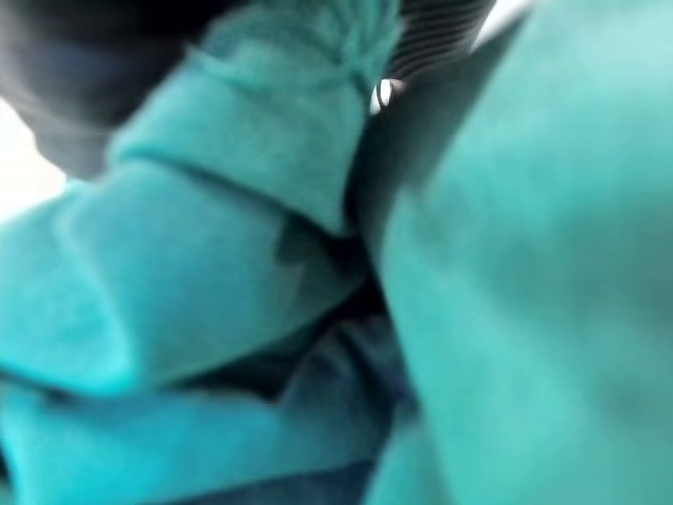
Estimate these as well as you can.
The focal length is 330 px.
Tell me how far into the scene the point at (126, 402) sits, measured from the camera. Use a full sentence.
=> In this image, the depth of the point at (126, 402) is roughly 67 millimeters.
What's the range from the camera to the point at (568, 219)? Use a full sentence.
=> By my estimate, the point at (568, 219) is 55 millimeters from the camera.
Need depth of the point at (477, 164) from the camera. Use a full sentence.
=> The point at (477, 164) appears at a camera distance of 74 millimeters.
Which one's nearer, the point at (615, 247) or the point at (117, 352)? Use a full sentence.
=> Comparing the point at (615, 247) with the point at (117, 352), the nearer to the camera is the point at (615, 247).
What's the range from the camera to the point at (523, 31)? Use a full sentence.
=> Seen from the camera, the point at (523, 31) lies at a depth of 63 millimeters.
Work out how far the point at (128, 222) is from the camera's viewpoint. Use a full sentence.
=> The depth of the point at (128, 222) is 72 millimeters.
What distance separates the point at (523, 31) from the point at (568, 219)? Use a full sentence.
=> The distance from the point at (523, 31) to the point at (568, 219) is 38 millimeters.
